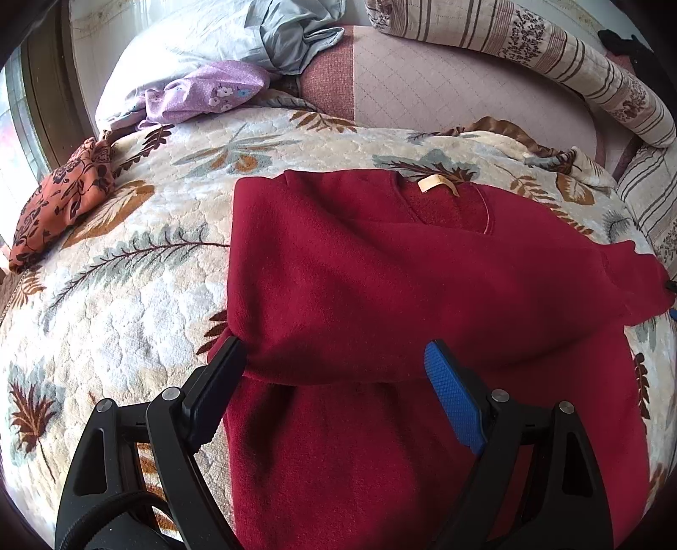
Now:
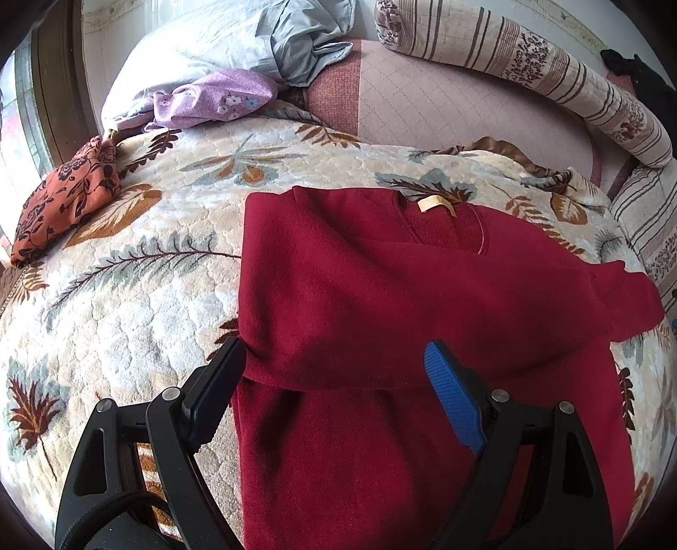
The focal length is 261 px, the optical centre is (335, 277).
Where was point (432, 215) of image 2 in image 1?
[433, 195]
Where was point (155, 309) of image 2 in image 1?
[146, 304]
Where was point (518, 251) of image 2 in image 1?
[525, 231]
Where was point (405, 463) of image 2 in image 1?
[409, 463]
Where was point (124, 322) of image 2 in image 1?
[115, 319]
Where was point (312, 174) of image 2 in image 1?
[307, 160]
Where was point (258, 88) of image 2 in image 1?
[249, 77]
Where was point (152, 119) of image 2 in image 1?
[145, 117]
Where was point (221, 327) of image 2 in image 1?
[211, 319]
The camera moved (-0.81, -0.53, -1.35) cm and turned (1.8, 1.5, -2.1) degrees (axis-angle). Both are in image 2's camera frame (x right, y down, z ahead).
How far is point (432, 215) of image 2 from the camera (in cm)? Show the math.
Same point in image 1: (433, 195)
Lens distortion: too large to triangulate
Depth ≈ 25.9 cm
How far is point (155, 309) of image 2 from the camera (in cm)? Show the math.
Same point in image 1: (146, 304)
Lens distortion: too large to triangulate
Depth ≈ 17.4 cm
